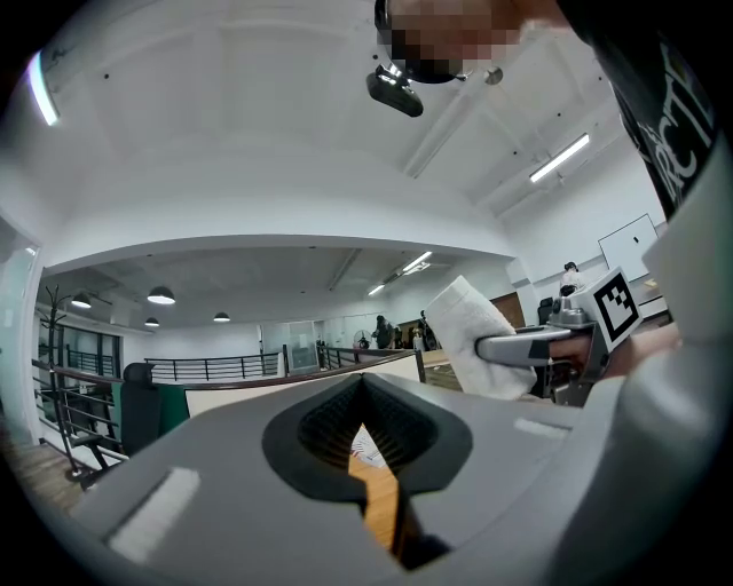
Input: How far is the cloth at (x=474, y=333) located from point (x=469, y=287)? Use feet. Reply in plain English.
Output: The estimated distance from point (x=469, y=287) to the cloth at (x=474, y=333) is 0.2 ft.
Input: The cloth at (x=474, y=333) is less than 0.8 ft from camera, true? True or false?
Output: True
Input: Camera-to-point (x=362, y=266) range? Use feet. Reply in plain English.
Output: The z-distance from the camera to point (x=362, y=266) is 17.0 ft.
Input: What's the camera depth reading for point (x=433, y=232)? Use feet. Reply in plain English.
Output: In this image, the depth of point (x=433, y=232) is roughly 7.0 ft.
